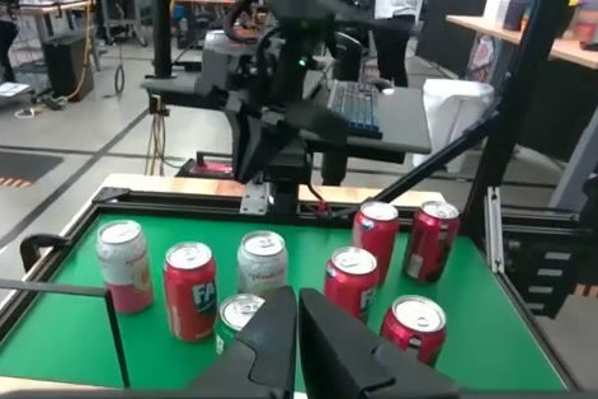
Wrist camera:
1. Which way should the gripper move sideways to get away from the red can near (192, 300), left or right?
right
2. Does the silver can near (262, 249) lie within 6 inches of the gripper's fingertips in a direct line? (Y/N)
N
